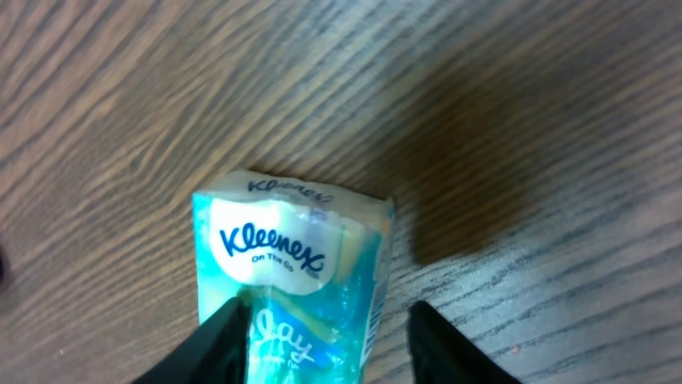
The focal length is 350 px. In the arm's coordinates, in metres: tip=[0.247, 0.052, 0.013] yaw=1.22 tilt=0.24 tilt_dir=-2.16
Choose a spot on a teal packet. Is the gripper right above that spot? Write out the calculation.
Teal packet: pixel (292, 235)
Where the gripper would land: (337, 317)
Gap right in the picture ≈ -0.010 m
Gap up in the picture ≈ 0.026 m
Picture right, in the arm's axes = (cos(yaw), sin(yaw)) = (cos(1.22), sin(1.22)) = (0.344, 0.939)
Picture up, in the arm's axes = (-sin(yaw), cos(yaw)) = (-0.939, 0.344)
Move = gap right * picture right + gap up * picture up = -0.010 * (0.344, 0.939) + 0.026 * (-0.939, 0.344) = (-0.028, 0.000) m
Target = tip + move = (0.247, 0.052) + (-0.028, 0.000) = (0.219, 0.052) m
Length of the move = sqrt((-0.028)^2 + 0.000^2) = 0.028 m
Lined up (within 0.02 m)? 0.028 >= 0.02, so no
